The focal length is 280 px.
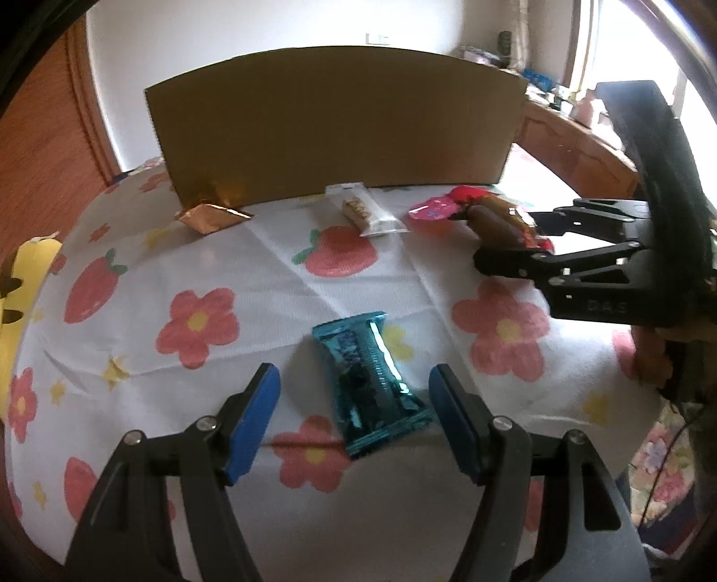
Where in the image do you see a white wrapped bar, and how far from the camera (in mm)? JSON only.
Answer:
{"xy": [368, 211], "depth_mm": 179}

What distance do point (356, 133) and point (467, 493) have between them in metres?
0.226

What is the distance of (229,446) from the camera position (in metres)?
0.064

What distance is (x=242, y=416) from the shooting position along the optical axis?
0.076 meters

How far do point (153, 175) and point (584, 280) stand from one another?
17.28 inches

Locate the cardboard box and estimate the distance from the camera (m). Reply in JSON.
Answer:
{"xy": [336, 121], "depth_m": 0.164}

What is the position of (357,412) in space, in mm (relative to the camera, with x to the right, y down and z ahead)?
(1, 46, 103)

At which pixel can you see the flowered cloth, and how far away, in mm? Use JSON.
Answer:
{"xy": [224, 278], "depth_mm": 156}

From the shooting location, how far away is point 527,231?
0.497 ft

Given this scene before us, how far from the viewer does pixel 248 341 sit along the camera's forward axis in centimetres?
13.1

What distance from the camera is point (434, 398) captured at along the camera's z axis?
0.104 metres

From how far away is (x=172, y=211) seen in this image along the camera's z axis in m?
0.206

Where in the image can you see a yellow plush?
(23, 278)

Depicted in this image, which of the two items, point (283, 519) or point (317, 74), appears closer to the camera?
point (283, 519)

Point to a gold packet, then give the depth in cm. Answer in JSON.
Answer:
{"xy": [211, 217], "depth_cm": 17.2}

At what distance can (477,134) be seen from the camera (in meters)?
0.190

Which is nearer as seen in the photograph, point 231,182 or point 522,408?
point 522,408

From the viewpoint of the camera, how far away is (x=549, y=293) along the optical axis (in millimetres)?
102

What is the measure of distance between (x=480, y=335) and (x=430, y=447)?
6.5 centimetres

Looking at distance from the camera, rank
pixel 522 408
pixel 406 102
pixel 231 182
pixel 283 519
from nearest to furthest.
1. pixel 283 519
2. pixel 522 408
3. pixel 406 102
4. pixel 231 182

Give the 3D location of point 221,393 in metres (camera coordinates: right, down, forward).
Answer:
(-0.063, 0.045, 0.113)

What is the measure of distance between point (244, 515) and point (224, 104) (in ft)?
0.739

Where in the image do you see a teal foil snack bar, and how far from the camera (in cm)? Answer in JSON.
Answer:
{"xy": [370, 381], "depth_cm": 10.8}
